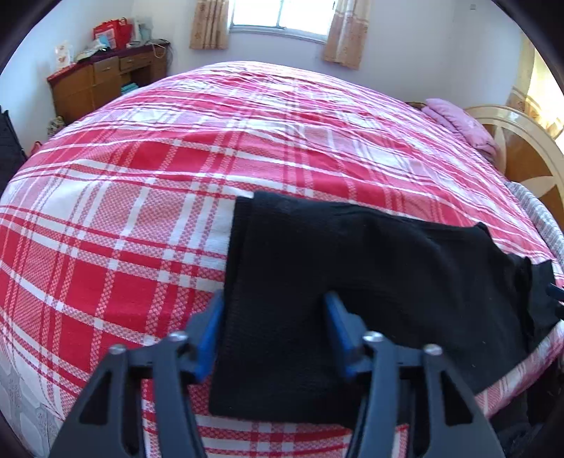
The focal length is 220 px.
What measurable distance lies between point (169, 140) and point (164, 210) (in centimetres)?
8.5

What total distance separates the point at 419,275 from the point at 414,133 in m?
0.513

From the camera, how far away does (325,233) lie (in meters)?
0.111

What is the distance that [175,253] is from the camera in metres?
0.118

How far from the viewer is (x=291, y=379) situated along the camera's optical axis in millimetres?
85

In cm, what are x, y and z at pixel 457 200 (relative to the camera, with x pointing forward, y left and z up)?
(22.9, -26.7, 5.9)

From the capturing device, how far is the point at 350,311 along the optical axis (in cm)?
10.8

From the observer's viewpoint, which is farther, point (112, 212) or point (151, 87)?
point (151, 87)

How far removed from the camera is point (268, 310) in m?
0.099

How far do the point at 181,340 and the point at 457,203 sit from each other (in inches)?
13.37

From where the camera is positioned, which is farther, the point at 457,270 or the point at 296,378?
the point at 457,270

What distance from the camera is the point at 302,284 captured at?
0.345ft

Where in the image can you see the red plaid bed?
(140,211)

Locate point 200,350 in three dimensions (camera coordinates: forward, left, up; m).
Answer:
(0.069, 0.028, -0.041)

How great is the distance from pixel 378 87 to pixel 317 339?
239.0 cm

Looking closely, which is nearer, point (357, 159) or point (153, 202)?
point (153, 202)

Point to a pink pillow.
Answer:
(462, 123)

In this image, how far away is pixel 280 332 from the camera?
9.5cm

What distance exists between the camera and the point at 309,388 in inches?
3.28
